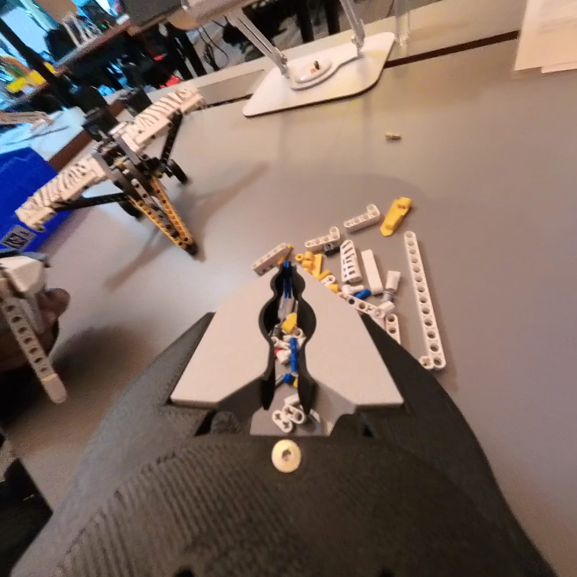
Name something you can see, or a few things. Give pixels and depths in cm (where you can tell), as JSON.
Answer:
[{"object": "long white beam", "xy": [423, 296], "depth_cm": 16.2}, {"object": "grey table", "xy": [312, 175], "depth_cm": 27.9}, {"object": "small blue pin", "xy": [286, 281]}]

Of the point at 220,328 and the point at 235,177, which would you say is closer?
the point at 220,328

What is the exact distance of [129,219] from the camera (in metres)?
0.380

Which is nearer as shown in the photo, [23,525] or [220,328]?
[220,328]

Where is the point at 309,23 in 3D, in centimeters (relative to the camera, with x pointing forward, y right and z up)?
(154.6, 13.2, 169.2)

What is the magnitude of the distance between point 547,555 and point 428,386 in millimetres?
113

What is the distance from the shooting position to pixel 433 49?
1.042ft

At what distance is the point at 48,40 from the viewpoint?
8.688ft

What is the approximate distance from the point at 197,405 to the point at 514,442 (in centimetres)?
15.4

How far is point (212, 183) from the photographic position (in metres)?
0.347

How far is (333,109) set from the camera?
33.2cm

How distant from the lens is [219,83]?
555 mm

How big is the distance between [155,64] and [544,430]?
3.210m

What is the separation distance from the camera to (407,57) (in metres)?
0.331

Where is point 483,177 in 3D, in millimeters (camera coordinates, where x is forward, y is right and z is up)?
(200, 161, 92)

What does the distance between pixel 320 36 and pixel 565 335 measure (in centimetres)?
318.5

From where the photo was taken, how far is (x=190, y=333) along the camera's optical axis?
8.5 centimetres
